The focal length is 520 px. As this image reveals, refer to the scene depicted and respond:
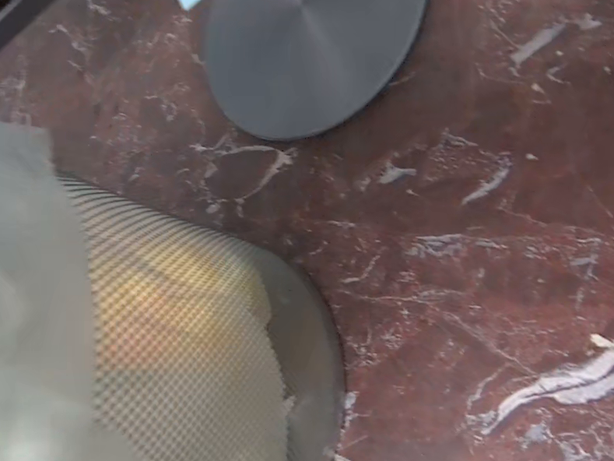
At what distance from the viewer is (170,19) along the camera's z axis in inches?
19.64

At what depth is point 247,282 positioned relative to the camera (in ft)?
1.00

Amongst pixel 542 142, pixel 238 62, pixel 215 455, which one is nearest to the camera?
pixel 215 455

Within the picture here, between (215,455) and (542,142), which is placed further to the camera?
(542,142)

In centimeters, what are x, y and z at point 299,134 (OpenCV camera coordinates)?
(-0.6, -6.7, 38.2)

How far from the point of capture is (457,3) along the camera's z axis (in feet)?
1.14

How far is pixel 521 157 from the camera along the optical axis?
31.1cm

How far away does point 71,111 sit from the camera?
1.825 ft

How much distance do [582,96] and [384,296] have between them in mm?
160

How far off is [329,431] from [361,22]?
0.26 m

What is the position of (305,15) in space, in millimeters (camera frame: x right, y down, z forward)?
(-1, -154, 395)

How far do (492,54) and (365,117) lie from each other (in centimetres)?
9.1

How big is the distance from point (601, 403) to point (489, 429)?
5.8 cm

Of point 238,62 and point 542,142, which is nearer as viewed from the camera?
point 542,142

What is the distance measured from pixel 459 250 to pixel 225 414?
16.3cm

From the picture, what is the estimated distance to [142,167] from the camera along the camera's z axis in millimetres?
482

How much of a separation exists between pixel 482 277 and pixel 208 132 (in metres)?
0.26

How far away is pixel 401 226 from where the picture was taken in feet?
1.12

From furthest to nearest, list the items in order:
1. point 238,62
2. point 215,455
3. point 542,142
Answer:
point 238,62 > point 542,142 > point 215,455

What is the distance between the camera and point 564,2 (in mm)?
311

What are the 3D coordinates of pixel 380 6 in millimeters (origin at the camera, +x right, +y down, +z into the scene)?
(52, -147, 362)

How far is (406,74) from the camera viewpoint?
1.174 feet
